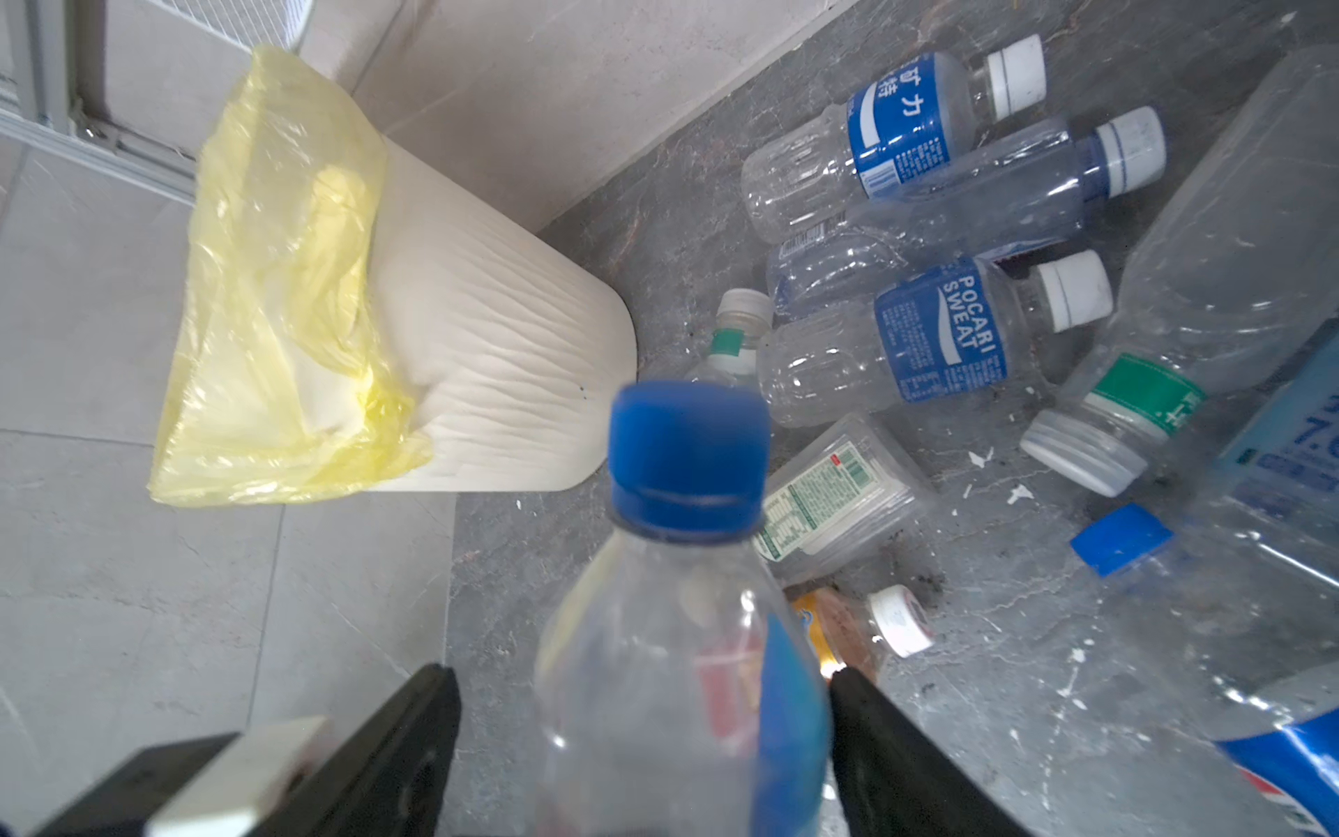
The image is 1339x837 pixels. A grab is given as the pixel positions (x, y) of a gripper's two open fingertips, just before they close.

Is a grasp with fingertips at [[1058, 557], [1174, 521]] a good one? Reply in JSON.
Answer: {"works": true}

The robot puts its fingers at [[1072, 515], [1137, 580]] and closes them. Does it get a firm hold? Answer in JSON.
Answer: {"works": true}

